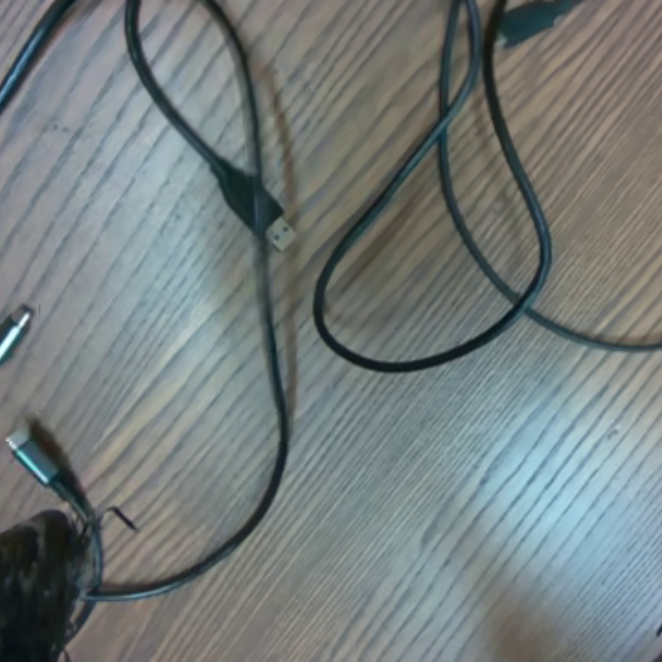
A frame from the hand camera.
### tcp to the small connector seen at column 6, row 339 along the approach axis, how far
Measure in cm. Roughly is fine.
Approx. 17 cm.

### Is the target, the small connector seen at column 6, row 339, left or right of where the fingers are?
left

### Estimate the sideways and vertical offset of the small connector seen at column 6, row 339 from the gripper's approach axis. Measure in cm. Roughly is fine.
17 cm to the left and 4 cm down.

